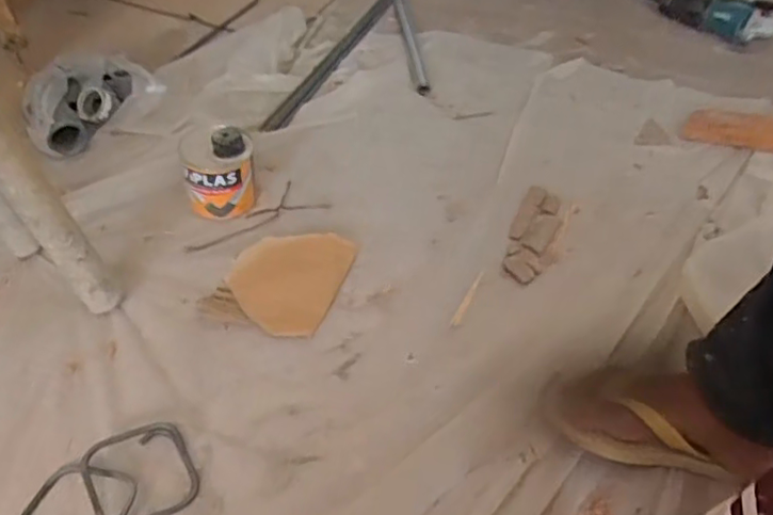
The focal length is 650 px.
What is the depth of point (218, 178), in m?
0.845
